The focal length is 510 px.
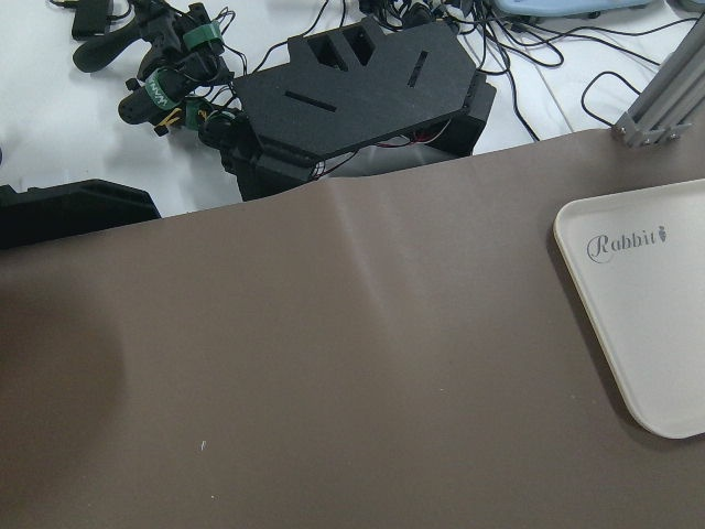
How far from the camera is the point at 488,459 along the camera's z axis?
396mm

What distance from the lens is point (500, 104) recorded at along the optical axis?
2.260 ft

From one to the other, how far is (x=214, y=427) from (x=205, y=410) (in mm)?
15

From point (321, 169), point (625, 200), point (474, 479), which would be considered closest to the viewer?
point (474, 479)

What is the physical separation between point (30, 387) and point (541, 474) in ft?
1.311

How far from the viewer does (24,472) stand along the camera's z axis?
369 millimetres

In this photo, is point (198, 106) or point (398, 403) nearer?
point (398, 403)

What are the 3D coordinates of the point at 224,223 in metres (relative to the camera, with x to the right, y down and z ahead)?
(-0.117, -0.040, 0.464)

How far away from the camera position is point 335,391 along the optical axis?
409mm

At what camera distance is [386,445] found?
0.394m

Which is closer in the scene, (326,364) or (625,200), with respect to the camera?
(326,364)

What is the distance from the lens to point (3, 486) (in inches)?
14.36

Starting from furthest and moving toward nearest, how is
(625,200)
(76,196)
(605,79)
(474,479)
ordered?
1. (605,79)
2. (625,200)
3. (76,196)
4. (474,479)

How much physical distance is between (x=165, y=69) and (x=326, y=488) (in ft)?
1.450

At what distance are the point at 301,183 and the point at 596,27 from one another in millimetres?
575

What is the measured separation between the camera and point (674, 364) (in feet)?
1.434

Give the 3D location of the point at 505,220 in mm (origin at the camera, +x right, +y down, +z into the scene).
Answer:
(144, -44, 485)

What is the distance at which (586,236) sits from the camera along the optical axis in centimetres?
48.3

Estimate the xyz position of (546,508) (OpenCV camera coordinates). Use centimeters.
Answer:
(14.5, 18.1, 38.4)

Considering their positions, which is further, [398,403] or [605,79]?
[605,79]

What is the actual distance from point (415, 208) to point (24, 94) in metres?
0.518

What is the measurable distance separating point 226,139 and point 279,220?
12.8 centimetres

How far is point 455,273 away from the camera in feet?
1.505
